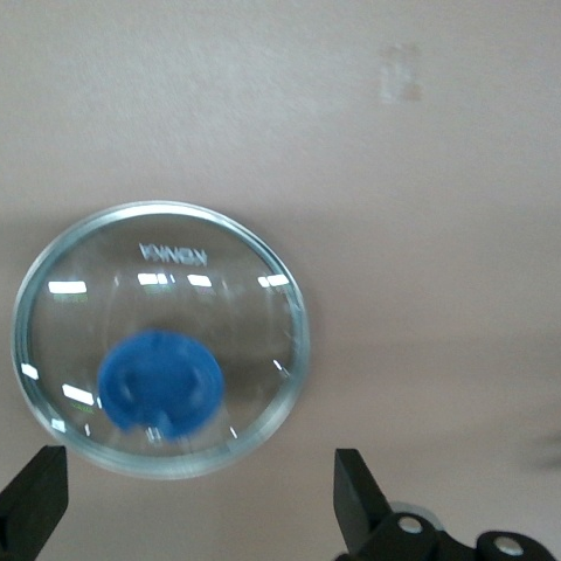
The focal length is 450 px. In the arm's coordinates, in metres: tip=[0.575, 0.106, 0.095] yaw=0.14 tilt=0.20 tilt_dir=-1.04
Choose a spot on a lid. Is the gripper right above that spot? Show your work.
Lid: pixel (161, 339)
Going straight down, the gripper lands at: (200, 380)
Error right in the image ≈ -0.017 m
Error up in the image ≈ 0.022 m
Image right, in the arm's axes = (cos(yaw), sin(yaw)) = (cos(0.14), sin(0.14)) = (0.990, 0.140)
Image up, in the arm's axes = (-sin(yaw), cos(yaw)) = (-0.140, 0.990)
Move = error right × image right + error up × image up = -0.017 × (0.990, 0.140) + 0.022 × (-0.140, 0.990) = (-0.020, 0.019) m
New position = tip + move = (0.575, 0.106) + (-0.020, 0.019) = (0.555, 0.125) m
Length of the move = √((-0.020)² + 0.019²) = 0.028 m
Lined up (within 0.02 m)? 0.028 ≥ 0.02, so no
